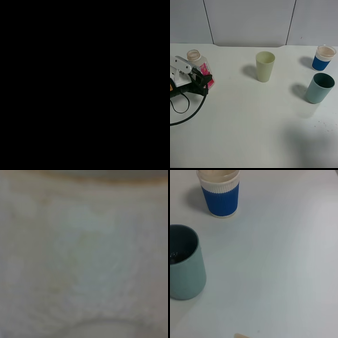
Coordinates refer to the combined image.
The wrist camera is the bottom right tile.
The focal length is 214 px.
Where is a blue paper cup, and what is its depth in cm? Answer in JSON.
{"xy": [219, 187], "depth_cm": 41.8}
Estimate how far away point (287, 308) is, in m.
0.36
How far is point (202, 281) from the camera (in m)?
0.36
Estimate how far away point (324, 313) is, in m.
0.35
